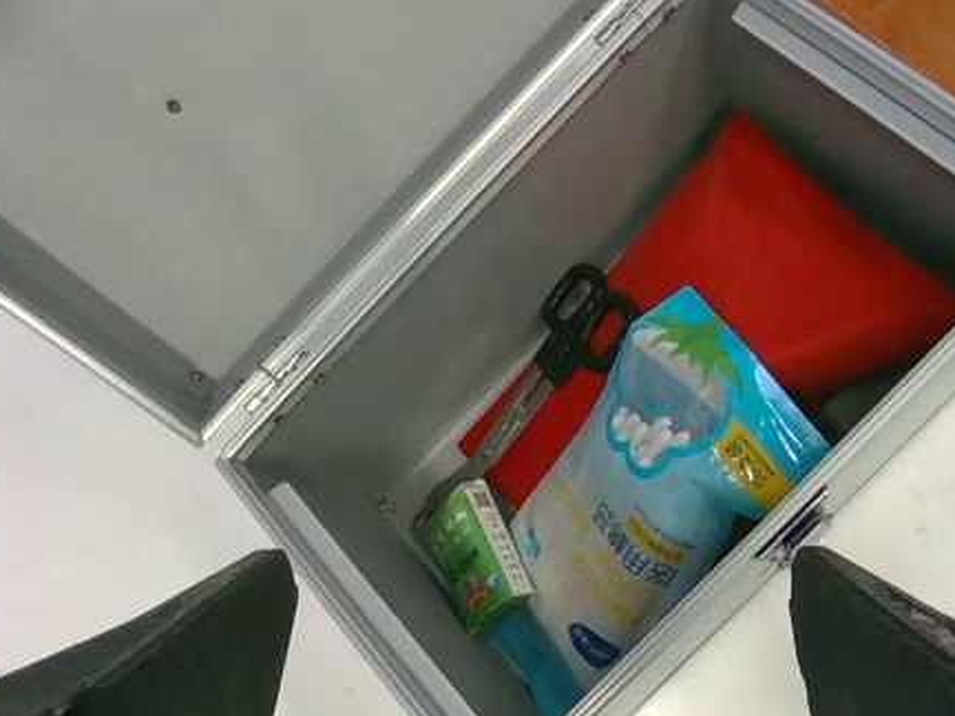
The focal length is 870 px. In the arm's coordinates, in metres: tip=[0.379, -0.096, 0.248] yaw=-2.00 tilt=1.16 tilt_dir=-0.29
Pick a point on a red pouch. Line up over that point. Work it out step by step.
Red pouch: at (825, 301)
Where the gripper would land: (659, 613)
Offset right in the picture ≈ 0.056 m
Offset up in the picture ≈ 0.114 m
Picture right, in the arm's axes = (cos(yaw), sin(yaw)) = (cos(-2.00), sin(-2.00)) = (-0.416, -0.909)
Picture up, in the arm's axes = (-sin(yaw), cos(yaw)) = (0.909, -0.416)
Move = offset right · picture right + offset up · picture up = 0.056 · (-0.416, -0.909) + 0.114 · (0.909, -0.416) = (0.080, -0.098) m
Target = tip + move = (0.379, -0.096) + (0.080, -0.098) = (0.459, -0.194) m
Length of the move = √(0.080² + (-0.098)²) = 0.127 m
Lined up already (within 0.02 m)? 0.127 ≥ 0.02, so no
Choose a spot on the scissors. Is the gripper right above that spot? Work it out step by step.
Scissors: at (584, 301)
Where the gripper would land: (659, 613)
Offset right in the picture ≈ -0.043 m
Offset up in the picture ≈ 0.143 m
Picture right, in the arm's axes = (cos(yaw), sin(yaw)) = (cos(-2.00), sin(-2.00)) = (-0.416, -0.909)
Picture up, in the arm's axes = (-sin(yaw), cos(yaw)) = (0.909, -0.416)
Move = offset right · picture right + offset up · picture up = -0.043 · (-0.416, -0.909) + 0.143 · (0.909, -0.416) = (0.148, -0.020) m
Target = tip + move = (0.379, -0.096) + (0.148, -0.020) = (0.527, -0.116) m
Length of the move = √(0.148² + (-0.020)²) = 0.149 m
Lined up (within 0.02 m)? 0.149 ≥ 0.02, so no
